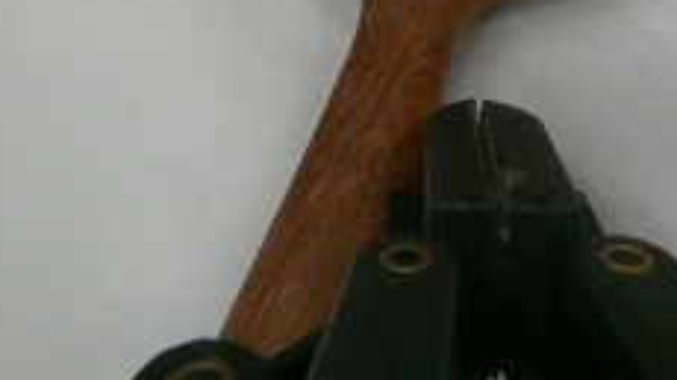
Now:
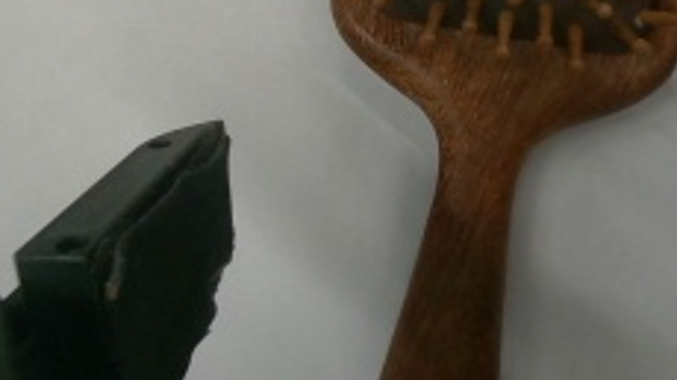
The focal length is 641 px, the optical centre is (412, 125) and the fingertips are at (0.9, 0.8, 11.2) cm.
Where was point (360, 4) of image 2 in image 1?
out of view
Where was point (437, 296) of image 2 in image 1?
[337, 155]
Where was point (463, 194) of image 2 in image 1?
[386, 38]
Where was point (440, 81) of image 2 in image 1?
out of view
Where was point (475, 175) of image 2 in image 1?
[401, 17]
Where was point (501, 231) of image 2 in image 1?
[430, 87]
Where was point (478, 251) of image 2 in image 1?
[398, 103]
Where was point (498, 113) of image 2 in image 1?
out of view
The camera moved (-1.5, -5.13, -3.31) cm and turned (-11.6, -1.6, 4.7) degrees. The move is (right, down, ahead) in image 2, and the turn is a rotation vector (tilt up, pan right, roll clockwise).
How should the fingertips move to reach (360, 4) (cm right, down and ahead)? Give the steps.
Match in image 1: out of view, so can't triangulate
Estimated depth ~ 14.4 cm
Right of the camera = (x - centre x) * depth / focal length = (360 - 412) * 14.4 / 641 = -1.2 cm
Down from the camera = (y - centre y) * depth / focal length = (4 - 125) * 14.4 / 641 = -2.7 cm
Offset = (right, down, depth) - fingertips = (-1.2, -2.7, 14.4) - (0.9, 0.8, 11.2) = (-2.1, -3.5, 3.2) cm
Between the fingers? no
